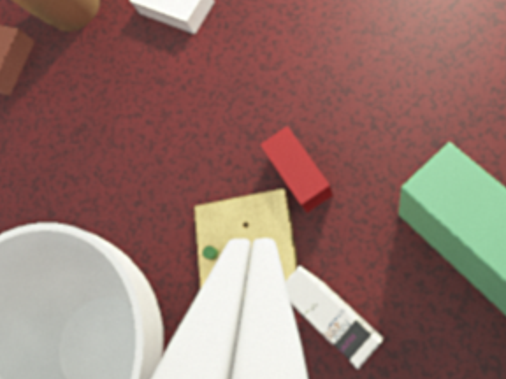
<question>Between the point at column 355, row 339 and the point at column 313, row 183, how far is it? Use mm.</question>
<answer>125</answer>
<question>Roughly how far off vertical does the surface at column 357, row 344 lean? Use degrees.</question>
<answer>90</answer>
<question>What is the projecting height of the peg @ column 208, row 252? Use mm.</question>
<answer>7</answer>
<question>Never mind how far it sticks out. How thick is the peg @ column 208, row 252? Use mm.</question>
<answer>10</answer>
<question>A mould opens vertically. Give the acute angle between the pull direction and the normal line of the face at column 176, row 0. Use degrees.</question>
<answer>0</answer>
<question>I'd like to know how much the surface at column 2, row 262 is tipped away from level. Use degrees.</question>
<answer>80</answer>
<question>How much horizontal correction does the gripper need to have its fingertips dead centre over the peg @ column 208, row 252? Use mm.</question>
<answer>87</answer>
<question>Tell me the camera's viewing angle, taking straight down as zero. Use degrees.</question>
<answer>23</answer>
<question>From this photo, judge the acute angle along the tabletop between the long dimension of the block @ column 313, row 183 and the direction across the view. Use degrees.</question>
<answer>59</answer>
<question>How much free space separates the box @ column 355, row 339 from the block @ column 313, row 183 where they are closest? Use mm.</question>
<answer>52</answer>
